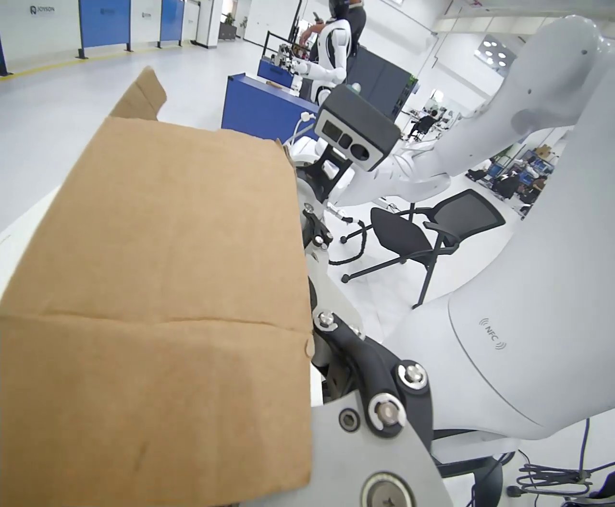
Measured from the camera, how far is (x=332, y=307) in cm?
9.2

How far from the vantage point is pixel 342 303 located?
3.75 inches

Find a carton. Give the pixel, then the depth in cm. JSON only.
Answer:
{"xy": [158, 298], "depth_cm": 6.0}

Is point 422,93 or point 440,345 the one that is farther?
point 422,93

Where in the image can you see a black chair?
[433, 235]

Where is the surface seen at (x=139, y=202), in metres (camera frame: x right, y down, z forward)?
(-0.054, -0.019, 0.075)

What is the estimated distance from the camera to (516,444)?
29.1cm

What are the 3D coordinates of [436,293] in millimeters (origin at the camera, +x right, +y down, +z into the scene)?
(1164, 285, 1925)

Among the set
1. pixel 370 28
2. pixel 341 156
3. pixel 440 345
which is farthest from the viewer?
pixel 370 28

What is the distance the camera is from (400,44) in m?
5.095

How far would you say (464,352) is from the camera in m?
0.283

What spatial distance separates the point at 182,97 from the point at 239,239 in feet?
13.128

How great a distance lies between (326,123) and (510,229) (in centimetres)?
521.1

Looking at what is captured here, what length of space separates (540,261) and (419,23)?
750.7 cm

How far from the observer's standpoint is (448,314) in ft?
1.073

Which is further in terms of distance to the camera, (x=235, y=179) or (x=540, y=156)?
(x=540, y=156)

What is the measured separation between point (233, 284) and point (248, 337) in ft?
0.055

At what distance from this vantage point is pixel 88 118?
76.81 inches

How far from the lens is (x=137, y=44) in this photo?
394.3 centimetres
